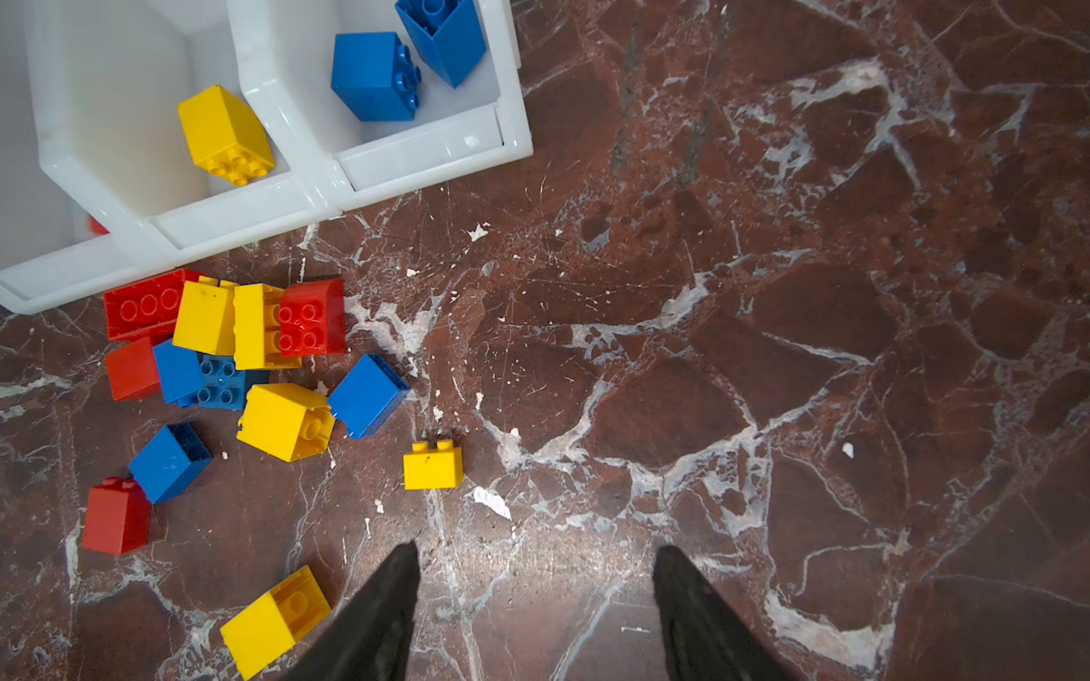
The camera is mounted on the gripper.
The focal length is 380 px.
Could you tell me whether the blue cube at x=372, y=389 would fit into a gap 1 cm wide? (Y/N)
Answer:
N
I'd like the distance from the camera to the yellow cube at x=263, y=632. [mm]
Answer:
~219 mm
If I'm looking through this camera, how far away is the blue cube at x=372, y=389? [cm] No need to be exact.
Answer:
~24 cm
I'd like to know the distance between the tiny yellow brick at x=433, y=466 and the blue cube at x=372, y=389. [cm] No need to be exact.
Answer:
~6 cm
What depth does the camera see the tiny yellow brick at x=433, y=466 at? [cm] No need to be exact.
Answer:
~23 cm
